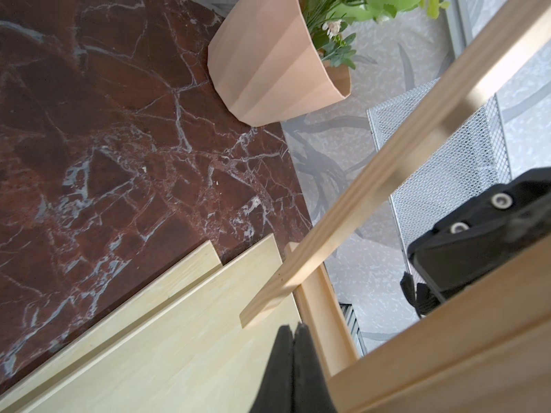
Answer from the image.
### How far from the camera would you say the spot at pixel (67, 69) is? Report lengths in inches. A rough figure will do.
9 in

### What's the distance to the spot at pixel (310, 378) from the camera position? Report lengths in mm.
66 mm

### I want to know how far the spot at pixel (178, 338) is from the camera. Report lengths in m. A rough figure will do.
0.27 m

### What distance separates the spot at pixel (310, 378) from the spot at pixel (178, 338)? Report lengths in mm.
247 mm

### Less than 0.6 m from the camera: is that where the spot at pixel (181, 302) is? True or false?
true

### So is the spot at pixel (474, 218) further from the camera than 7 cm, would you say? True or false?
true

